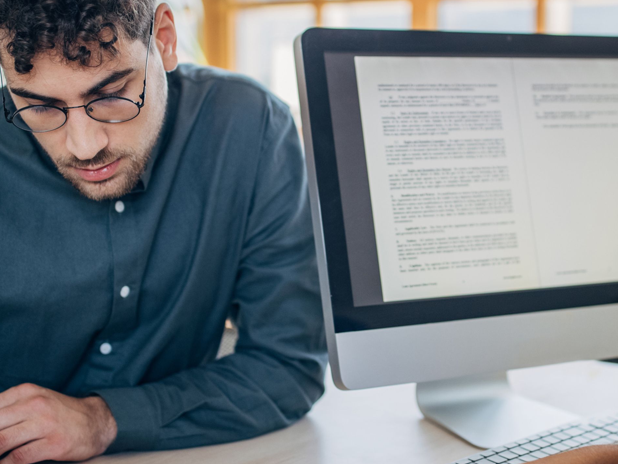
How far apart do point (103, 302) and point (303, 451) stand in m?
0.39

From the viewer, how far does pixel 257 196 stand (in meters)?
1.29

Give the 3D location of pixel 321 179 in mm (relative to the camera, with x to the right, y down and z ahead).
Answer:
(15, -61, 985)

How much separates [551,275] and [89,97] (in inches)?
25.9

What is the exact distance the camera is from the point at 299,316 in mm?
1237

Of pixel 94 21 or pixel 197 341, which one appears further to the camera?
pixel 197 341

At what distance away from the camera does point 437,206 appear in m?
1.05

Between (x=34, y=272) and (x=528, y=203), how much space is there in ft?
2.29

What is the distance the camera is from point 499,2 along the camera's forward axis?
3.01 metres

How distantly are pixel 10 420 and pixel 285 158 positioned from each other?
59 centimetres

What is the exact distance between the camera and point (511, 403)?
1.18m

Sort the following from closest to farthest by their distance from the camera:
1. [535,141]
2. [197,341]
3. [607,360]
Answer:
[535,141] < [197,341] < [607,360]

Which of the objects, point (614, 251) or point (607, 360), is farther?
point (607, 360)

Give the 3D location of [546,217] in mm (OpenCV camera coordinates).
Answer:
(322, -20, 1129)

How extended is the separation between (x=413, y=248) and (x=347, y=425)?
0.94ft

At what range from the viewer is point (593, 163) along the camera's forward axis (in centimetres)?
118

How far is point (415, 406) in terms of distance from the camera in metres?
1.23

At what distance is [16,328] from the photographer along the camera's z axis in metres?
1.22

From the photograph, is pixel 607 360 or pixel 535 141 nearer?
pixel 535 141

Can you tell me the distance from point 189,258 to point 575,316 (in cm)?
57

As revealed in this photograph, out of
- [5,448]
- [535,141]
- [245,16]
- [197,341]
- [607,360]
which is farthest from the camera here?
[245,16]

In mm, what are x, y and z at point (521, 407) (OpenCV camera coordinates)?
(302, 249, 1169)

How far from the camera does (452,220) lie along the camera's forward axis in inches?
41.7
